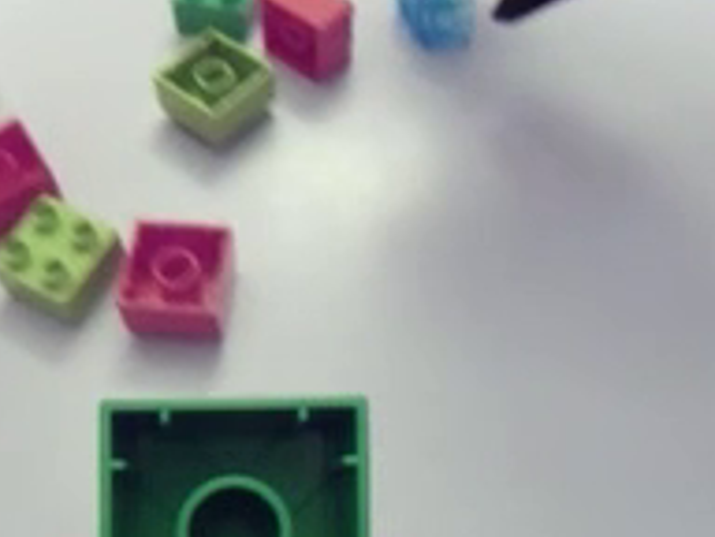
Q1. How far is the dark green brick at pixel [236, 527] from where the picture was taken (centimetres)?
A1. 10.0 centimetres

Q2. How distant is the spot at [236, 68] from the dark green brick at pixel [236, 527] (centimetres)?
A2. 23.6 centimetres

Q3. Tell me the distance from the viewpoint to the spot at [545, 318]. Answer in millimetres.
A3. 279 millimetres

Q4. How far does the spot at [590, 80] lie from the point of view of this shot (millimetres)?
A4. 336 millimetres

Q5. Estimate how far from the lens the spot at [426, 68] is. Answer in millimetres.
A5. 333 millimetres

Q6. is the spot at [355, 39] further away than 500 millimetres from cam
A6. no

